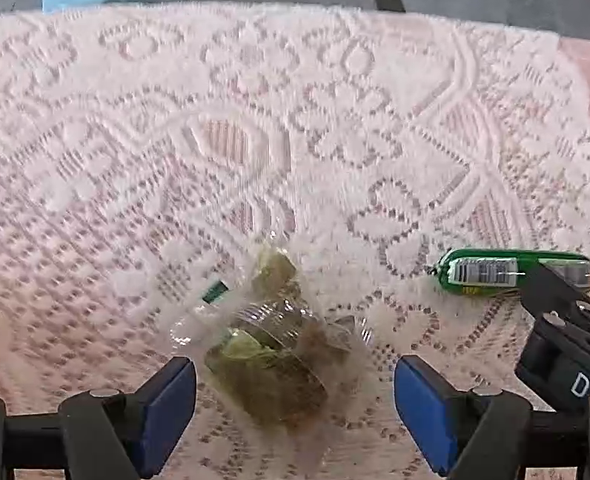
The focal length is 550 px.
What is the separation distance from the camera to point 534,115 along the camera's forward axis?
32.9 centimetres

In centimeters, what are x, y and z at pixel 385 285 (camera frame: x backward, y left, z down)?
(-25.3, -4.2, 2.1)

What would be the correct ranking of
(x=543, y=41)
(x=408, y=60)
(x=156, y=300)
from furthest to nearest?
(x=543, y=41) → (x=408, y=60) → (x=156, y=300)

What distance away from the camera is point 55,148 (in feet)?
0.896

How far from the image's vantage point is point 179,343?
0.226 m

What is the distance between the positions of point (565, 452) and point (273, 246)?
7.26 inches

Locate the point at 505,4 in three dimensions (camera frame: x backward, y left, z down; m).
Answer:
(-1.129, -0.487, -0.541)

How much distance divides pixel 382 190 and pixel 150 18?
0.624 feet

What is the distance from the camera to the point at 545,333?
0.421ft

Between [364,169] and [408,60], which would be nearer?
[364,169]

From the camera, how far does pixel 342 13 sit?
1.163 feet

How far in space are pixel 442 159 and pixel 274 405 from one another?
16.9 cm

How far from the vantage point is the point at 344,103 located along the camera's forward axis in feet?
1.020

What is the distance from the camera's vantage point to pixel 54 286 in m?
0.235

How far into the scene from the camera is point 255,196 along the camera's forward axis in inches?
10.67

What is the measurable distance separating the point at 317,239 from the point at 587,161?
0.190 metres

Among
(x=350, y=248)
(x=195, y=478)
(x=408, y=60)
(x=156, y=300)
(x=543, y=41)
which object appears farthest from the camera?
(x=543, y=41)

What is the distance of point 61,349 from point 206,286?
0.070 metres

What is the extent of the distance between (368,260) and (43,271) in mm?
153

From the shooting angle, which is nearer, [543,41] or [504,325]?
[504,325]

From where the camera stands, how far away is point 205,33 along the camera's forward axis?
12.96 inches

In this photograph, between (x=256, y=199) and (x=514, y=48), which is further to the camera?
(x=514, y=48)

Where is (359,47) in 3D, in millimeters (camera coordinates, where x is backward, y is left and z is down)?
(-339, -42, -123)
